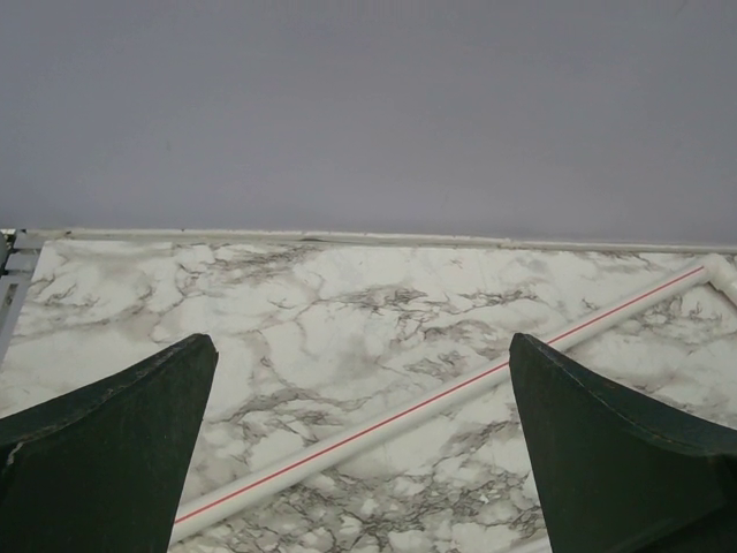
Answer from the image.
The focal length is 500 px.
**Question:** What's the depth to the table at (x=352, y=289)? Use cm. Just the number.
**Answer:** 58.9

**Question:** What's the distance to point (x=691, y=186) from the camera position? Use cm. Just the number.
**Answer:** 60.3

**Question:** closer to camera: point (x=218, y=251) or point (x=1, y=85)?
**Answer:** point (x=1, y=85)

**Question:** is point (x=650, y=347) more distant from the lens than point (x=656, y=456)
**Answer:** yes

**Question:** What's the distance to point (x=327, y=311) from the camera position? Use cm. Just the number.
**Answer:** 56.8

